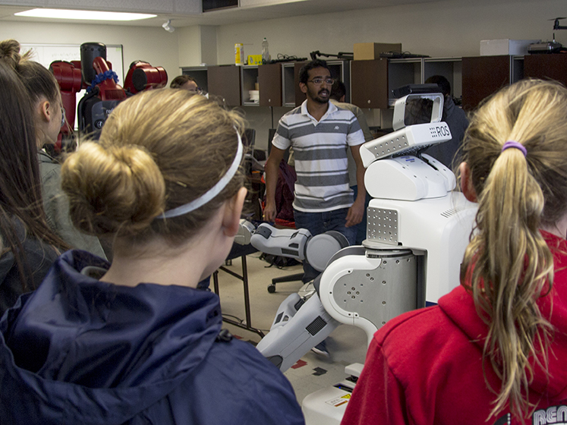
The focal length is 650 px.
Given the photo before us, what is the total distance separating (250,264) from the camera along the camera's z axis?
5225 millimetres

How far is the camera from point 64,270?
793 mm

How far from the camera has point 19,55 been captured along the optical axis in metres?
1.90

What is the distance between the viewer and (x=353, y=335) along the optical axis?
3642 mm

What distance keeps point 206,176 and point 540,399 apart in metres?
0.48

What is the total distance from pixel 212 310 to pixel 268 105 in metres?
5.43

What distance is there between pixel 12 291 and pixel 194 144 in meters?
0.54

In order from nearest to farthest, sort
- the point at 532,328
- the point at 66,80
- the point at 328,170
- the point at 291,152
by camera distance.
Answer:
the point at 532,328
the point at 66,80
the point at 328,170
the point at 291,152

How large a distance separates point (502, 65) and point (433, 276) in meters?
2.99

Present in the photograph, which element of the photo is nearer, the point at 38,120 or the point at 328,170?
the point at 38,120

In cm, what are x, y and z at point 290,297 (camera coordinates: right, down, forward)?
(2, 30, 224)

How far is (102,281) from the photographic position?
76cm

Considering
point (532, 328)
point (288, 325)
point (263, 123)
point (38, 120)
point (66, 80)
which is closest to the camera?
point (532, 328)

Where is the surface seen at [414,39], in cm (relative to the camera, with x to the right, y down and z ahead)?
(110, -145, 538)

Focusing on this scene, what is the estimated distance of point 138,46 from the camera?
7.40 metres

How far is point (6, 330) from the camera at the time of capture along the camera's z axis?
32.3 inches

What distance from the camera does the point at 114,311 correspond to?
0.74m

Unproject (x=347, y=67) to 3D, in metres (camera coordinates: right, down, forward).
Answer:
(0.54, -1.21, 5.39)

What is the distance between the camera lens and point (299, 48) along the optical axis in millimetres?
6465

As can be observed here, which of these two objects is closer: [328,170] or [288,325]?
[288,325]

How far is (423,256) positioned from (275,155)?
222cm

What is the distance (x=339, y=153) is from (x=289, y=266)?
5.57 feet

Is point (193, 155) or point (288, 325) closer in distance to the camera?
point (193, 155)
